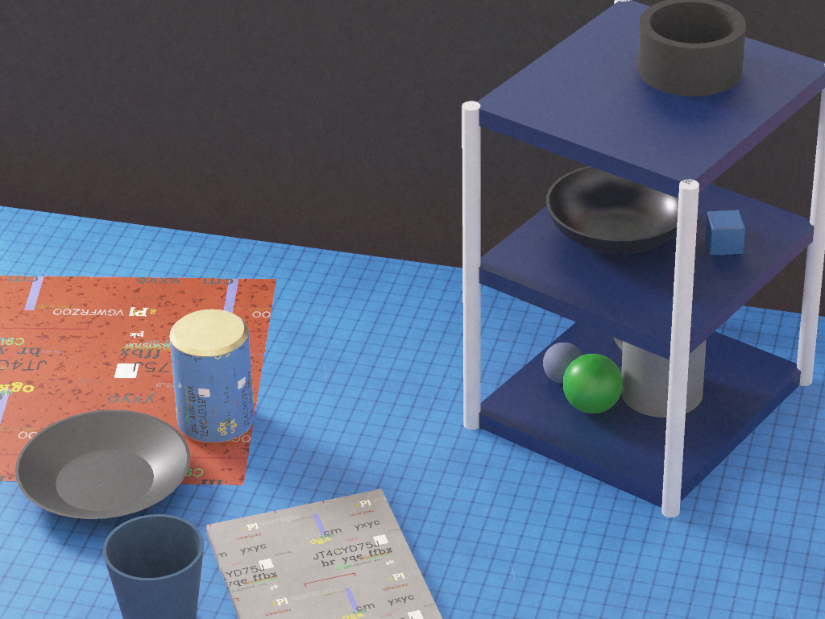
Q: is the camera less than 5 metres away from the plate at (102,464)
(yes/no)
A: Yes
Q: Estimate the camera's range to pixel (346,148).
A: 2.67 metres.
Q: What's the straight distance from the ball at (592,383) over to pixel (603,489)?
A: I get 0.10 metres.
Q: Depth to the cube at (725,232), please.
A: It's about 2.26 metres away.
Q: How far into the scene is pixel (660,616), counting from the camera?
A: It's about 2.15 metres away.
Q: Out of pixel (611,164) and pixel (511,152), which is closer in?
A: Pixel (611,164) is closer.
